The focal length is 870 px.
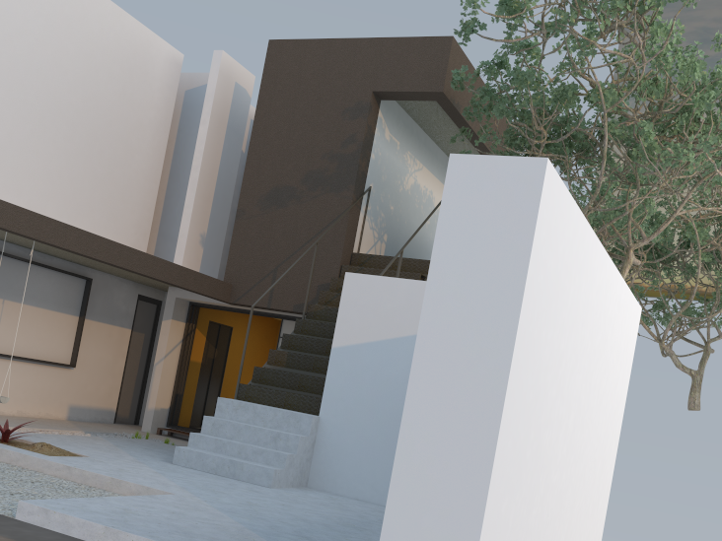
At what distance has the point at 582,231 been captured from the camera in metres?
5.14

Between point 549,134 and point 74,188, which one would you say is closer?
point 549,134

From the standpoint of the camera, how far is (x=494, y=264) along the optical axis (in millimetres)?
4194

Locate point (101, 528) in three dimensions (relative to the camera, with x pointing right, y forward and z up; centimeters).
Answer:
(-148, 478, -146)

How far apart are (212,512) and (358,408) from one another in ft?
9.58

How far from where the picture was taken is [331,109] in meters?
12.0

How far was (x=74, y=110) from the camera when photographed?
11807mm

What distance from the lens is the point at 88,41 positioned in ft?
39.2

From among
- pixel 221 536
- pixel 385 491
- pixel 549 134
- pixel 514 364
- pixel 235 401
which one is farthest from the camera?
pixel 549 134

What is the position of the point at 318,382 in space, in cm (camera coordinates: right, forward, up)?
(-46, 936, -121)

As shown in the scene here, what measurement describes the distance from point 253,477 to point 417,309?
2288 millimetres

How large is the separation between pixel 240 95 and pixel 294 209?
289 centimetres

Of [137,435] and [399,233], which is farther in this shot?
[399,233]

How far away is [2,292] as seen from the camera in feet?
35.6

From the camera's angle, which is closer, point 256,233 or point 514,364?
point 514,364

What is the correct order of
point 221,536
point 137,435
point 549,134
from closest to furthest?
point 221,536 → point 549,134 → point 137,435

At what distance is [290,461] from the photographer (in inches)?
327

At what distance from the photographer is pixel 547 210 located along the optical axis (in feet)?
14.2

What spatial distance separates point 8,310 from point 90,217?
191cm

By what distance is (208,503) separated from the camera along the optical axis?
20.9ft

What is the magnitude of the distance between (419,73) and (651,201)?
133 inches

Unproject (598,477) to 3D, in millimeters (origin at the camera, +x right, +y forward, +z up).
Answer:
(1915, 6965, -1668)

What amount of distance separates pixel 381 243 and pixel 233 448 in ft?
16.1
